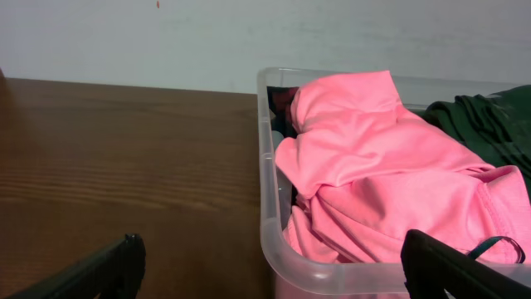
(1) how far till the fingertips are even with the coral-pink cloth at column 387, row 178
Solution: 6.2 centimetres
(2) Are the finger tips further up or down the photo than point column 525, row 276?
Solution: Up
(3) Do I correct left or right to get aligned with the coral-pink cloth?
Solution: Right
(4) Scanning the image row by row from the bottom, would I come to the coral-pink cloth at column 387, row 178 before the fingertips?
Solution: No
